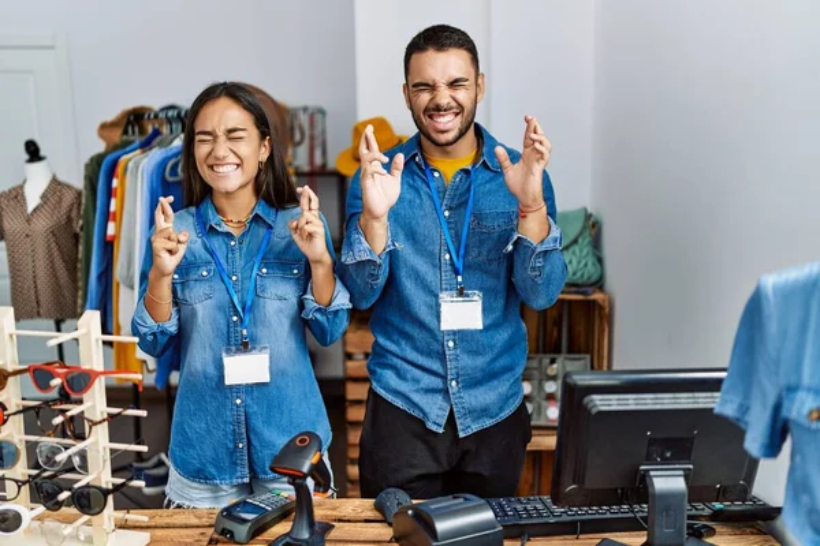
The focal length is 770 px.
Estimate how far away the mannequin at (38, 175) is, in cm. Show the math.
Edges: (31, 138), (30, 213)
Physical size ≈ 33.2 cm
Size in pixels = √((31 − 30)² + (213 − 138)²) = 75 px
Distance = focal length × physical size / size in pixels = 770 × 33.2 / 75 = 340.9 cm
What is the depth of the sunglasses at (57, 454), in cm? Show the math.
Edges: (36, 455), (87, 459)
Physical size ≈ 9.9 cm
Size in pixels = √((87 − 36)² + (459 − 455)²) = 51 px
Distance = focal length × physical size / size in pixels = 770 × 9.9 / 51 = 149.5 cm
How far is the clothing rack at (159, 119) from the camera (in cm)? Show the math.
Edges: (126, 120), (186, 119)
Physical size ≈ 27.9 cm
Size in pixels = √((186 − 126)² + (120 − 119)²) = 60 px
Distance = focal length × physical size / size in pixels = 770 × 27.9 / 60 = 358.1 cm
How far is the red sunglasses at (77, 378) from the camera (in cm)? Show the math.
Edges: (26, 369), (140, 381)
Physical size ≈ 21.5 cm
Size in pixels = √((140 − 26)² + (381 − 369)²) = 115 px
Distance = focal length × physical size / size in pixels = 770 × 21.5 / 115 = 144.0 cm
